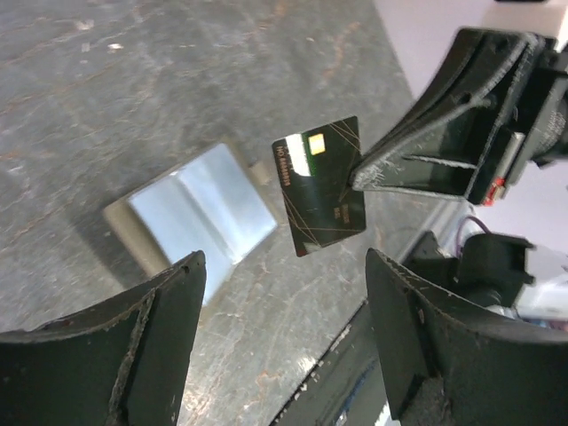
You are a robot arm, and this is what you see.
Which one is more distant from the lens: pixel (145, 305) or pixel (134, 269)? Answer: Pixel (134, 269).
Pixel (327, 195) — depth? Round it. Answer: 0.22 m.
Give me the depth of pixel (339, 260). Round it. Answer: 0.42 m.
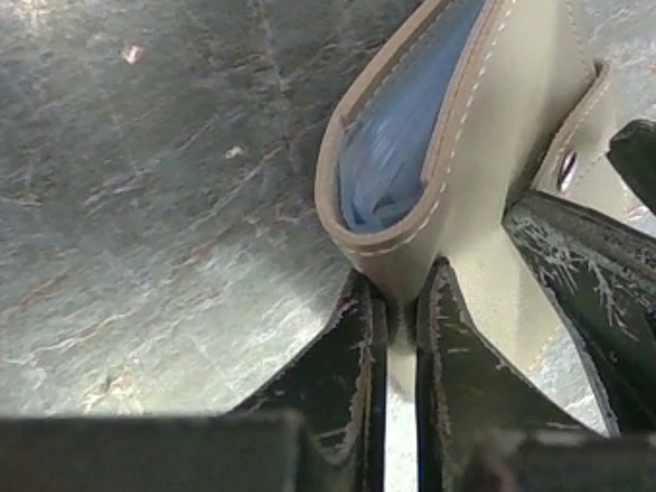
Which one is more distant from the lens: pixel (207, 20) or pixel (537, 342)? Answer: Pixel (537, 342).
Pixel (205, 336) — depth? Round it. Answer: 0.15 m.
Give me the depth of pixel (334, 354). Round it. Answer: 0.10 m.
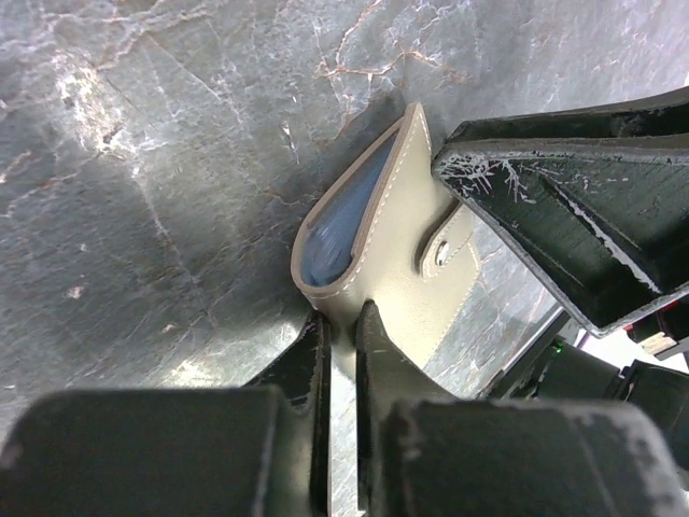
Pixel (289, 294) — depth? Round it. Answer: 0.14 m.
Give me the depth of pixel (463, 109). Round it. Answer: 0.17 m.
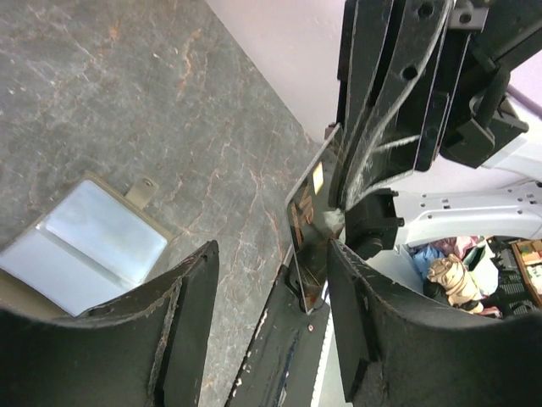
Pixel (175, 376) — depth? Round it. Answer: 0.08 m.
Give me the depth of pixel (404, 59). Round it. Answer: 0.18 m.
